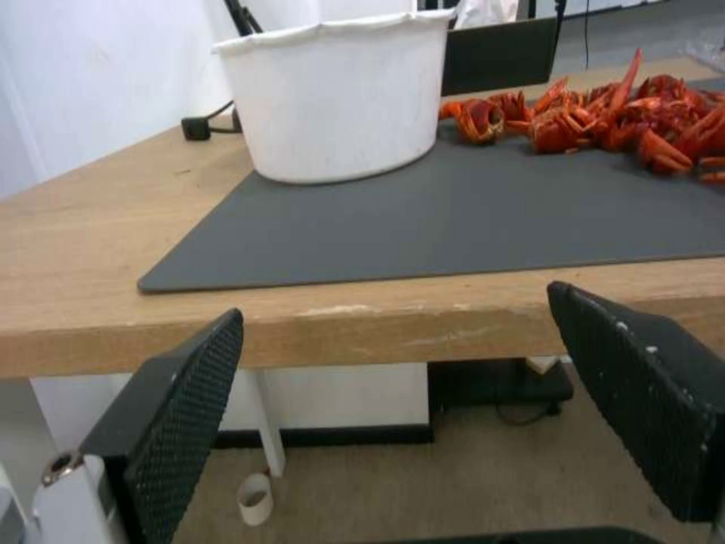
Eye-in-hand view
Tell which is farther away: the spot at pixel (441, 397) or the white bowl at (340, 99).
The spot at pixel (441, 397).
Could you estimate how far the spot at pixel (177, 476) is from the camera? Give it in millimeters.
82 millimeters.
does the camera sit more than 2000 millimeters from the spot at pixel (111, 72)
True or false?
False.
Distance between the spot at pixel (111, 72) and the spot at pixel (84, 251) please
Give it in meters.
0.68 meters.
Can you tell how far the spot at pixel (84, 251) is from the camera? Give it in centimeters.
28 centimeters.
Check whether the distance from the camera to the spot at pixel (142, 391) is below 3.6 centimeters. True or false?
False.
